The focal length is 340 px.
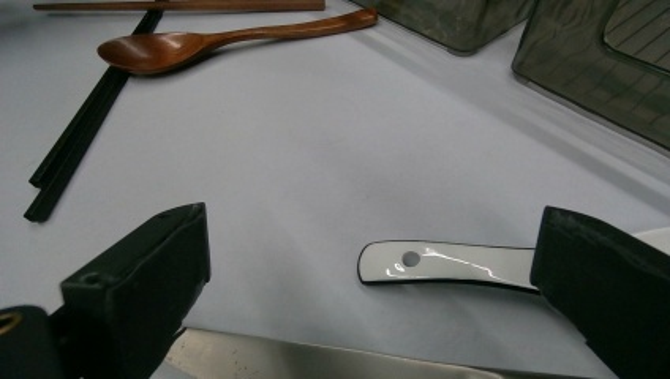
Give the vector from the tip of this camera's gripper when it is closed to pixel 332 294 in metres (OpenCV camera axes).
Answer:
(-0.010, 0.032, 0.013)

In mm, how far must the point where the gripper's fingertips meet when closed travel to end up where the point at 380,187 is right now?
42

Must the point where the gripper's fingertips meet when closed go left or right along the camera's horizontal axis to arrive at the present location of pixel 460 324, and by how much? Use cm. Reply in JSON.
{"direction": "right", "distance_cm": 3.4}

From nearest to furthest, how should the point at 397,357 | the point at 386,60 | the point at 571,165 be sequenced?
1. the point at 397,357
2. the point at 571,165
3. the point at 386,60

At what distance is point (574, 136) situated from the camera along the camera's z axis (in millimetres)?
159

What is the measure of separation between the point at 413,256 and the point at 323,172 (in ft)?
0.200

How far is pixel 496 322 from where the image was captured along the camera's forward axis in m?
0.114

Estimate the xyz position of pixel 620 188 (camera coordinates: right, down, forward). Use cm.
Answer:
(11.7, 0.0, 14.0)

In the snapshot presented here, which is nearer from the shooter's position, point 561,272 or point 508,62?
point 561,272

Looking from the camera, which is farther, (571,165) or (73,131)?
(73,131)

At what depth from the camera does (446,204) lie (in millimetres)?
144

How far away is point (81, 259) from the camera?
5.76 inches

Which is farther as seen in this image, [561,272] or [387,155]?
[387,155]

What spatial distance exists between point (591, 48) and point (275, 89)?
0.157 metres

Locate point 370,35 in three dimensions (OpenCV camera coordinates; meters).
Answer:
(0.024, -0.102, 0.228)

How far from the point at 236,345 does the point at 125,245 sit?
2.55 inches

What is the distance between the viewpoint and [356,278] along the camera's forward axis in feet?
0.421

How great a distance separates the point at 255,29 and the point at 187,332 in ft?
0.630

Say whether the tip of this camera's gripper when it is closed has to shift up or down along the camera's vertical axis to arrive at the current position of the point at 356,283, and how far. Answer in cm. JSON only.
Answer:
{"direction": "down", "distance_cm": 2.8}

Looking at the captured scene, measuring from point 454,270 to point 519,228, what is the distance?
0.038 meters

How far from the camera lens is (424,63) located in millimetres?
203

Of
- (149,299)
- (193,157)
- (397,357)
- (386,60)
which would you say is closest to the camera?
(149,299)

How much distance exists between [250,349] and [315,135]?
105 mm

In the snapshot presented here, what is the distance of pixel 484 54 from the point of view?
0.666ft

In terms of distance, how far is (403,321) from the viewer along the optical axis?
11.8 centimetres

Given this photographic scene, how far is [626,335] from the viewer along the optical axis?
0.200ft

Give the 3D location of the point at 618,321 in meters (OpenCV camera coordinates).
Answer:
(0.052, 0.024, 0.062)
